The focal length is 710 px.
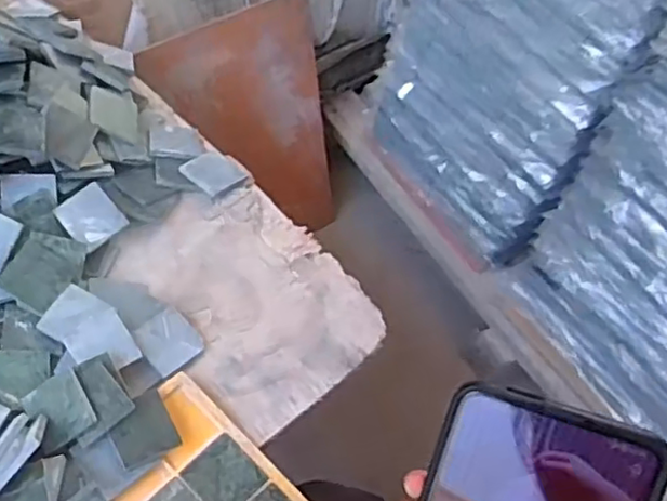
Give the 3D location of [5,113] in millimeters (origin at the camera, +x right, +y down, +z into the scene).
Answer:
(-292, -124, 617)

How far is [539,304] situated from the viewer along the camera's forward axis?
44.88 inches

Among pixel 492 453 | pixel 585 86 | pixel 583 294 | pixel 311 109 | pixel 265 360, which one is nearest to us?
pixel 492 453

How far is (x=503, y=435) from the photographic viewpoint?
0.295m

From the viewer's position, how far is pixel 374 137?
131.6cm

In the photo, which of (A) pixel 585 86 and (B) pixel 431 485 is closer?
(B) pixel 431 485

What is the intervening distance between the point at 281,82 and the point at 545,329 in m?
0.548

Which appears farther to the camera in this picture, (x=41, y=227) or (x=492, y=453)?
(x=41, y=227)

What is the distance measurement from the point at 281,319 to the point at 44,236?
0.721 ft

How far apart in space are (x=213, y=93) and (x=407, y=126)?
1.049 ft

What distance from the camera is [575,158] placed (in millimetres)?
971

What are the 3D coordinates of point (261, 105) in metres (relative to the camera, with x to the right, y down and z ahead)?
(-0.121, -0.225, 1.171)

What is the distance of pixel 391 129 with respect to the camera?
1.276 meters

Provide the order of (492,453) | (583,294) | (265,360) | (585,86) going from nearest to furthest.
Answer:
(492,453), (265,360), (585,86), (583,294)

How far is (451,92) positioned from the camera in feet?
3.657

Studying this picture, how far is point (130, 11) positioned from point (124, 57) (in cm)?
22.7

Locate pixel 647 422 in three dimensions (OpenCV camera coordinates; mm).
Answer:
(416, 239, 1045)

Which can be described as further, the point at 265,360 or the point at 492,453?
the point at 265,360

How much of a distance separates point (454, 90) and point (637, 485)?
880mm

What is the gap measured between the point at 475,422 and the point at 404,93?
957mm

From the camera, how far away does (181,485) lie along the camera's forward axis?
1.674ft

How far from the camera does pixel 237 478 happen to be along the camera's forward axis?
52.2 cm

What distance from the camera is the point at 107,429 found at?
508 millimetres
